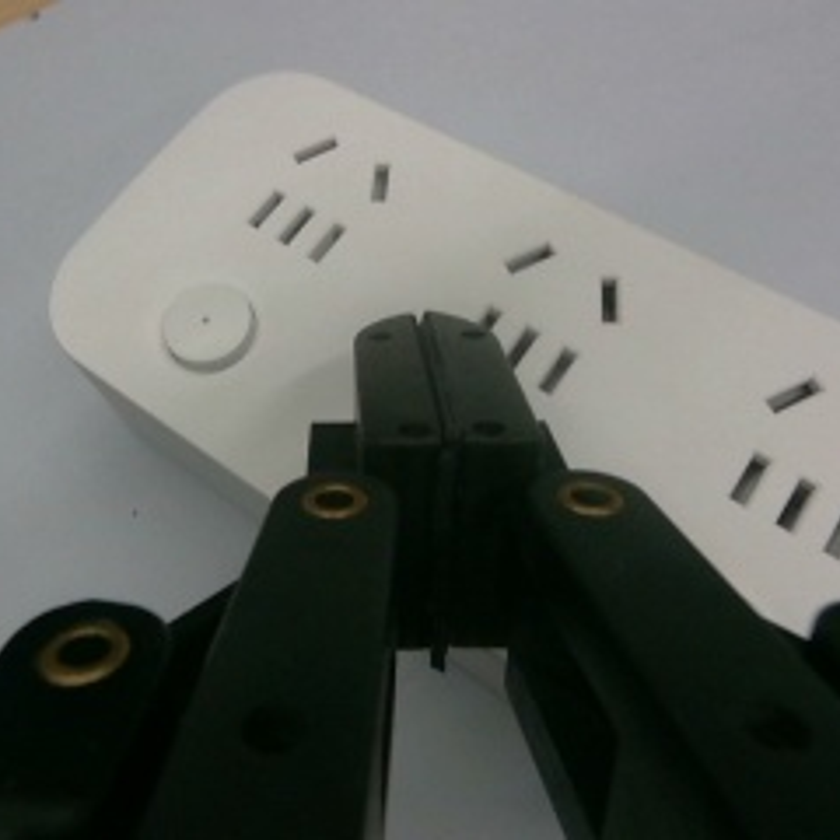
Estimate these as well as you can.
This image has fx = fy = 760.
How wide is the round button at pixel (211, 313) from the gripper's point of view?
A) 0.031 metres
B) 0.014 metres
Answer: B
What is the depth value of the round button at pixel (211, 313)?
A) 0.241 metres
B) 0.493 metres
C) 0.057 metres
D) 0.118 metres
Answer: D
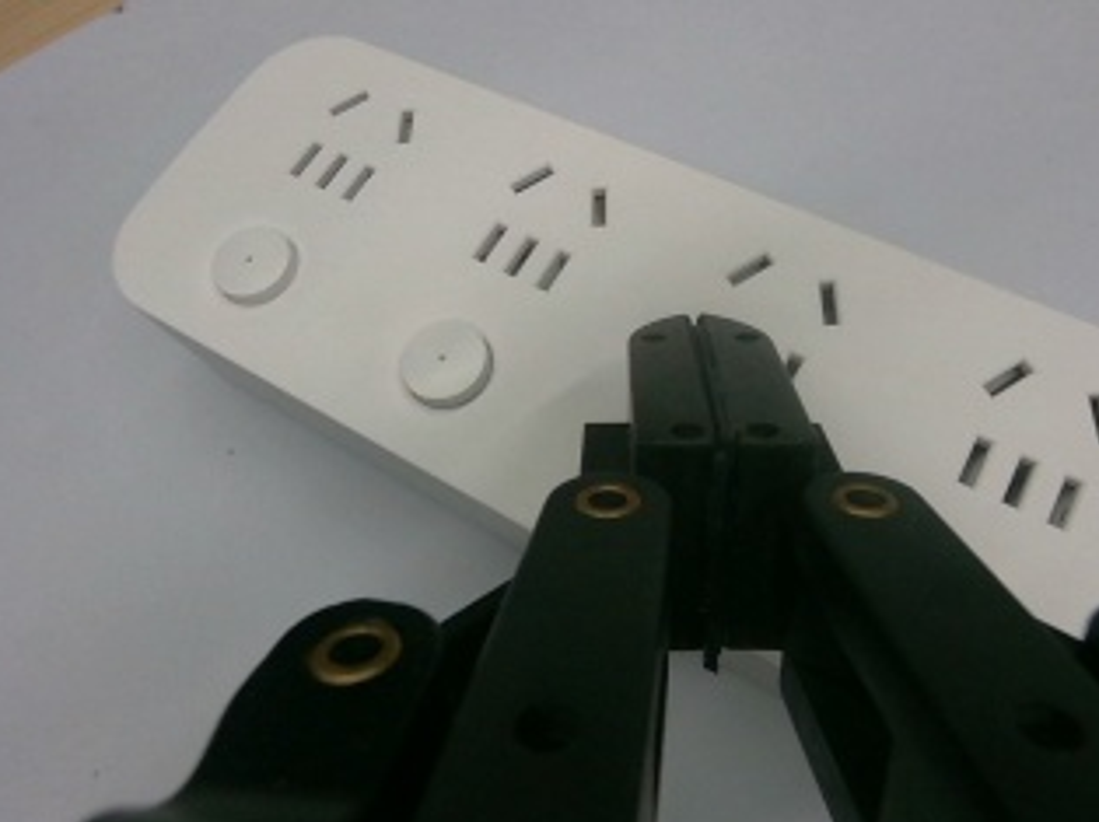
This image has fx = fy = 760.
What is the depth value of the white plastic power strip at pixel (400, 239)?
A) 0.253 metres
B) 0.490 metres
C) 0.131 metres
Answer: C
